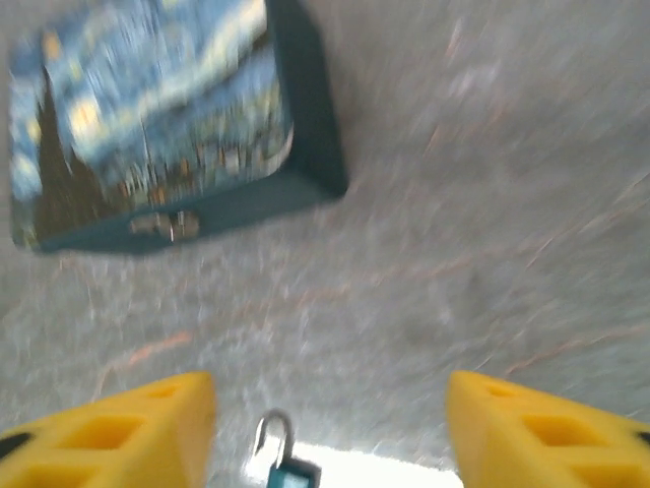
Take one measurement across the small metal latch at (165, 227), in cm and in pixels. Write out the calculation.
Physical span ≈ 3.3 cm
Endpoints: (130, 230), (198, 225)
Apparent span = √((198 - 130)² + (230 - 225)²) = 68 px
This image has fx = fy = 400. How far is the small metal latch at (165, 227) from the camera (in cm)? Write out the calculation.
Depth = focal length · physical span / apparent span = 400 · 3.3 / 68 = 19.4 cm
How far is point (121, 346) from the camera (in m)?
0.272
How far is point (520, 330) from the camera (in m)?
0.183
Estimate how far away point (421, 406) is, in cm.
19.5
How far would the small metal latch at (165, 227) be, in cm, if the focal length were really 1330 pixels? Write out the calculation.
Depth = focal length · physical span / apparent span = 1330 · 3.3 / 68 = 64.5 cm
